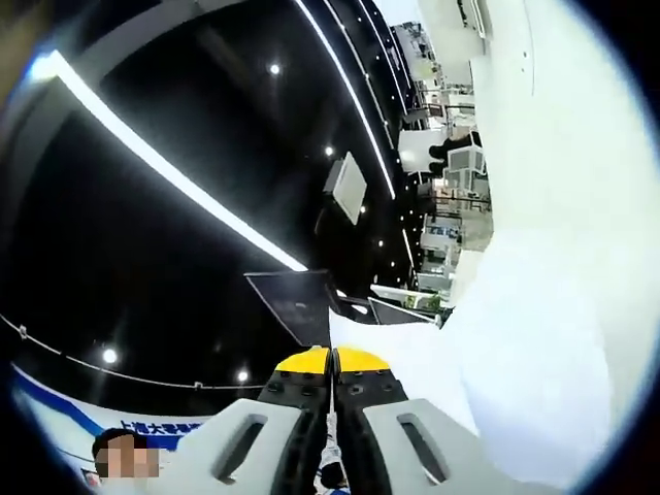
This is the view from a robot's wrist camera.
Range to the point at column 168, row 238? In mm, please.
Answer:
1577 millimeters from the camera.
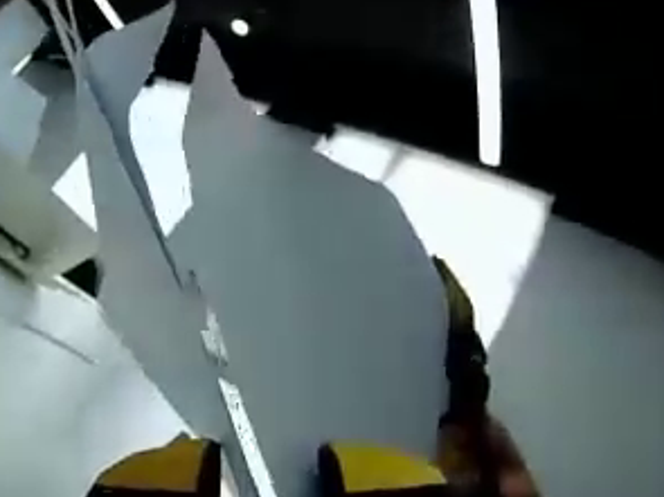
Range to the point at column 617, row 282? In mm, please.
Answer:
2567 millimeters from the camera.
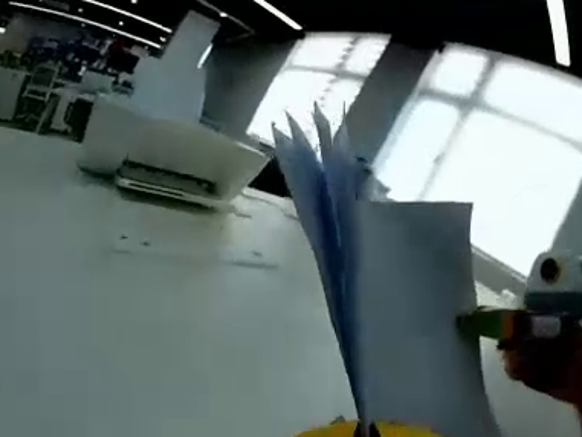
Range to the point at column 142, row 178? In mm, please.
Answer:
630 millimeters from the camera.
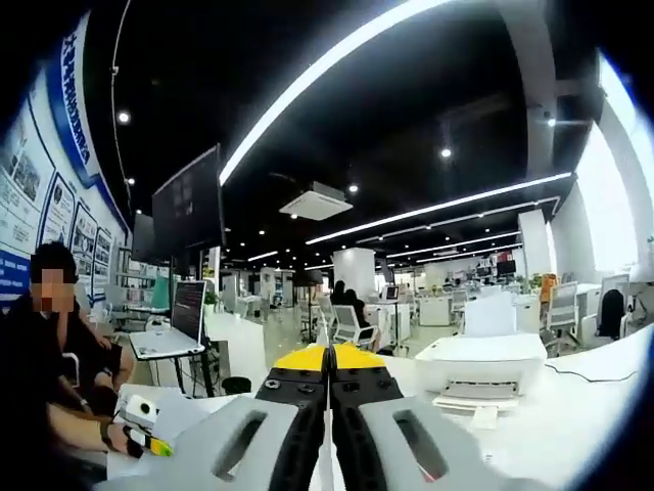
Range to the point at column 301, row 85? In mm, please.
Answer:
1274 millimeters from the camera.
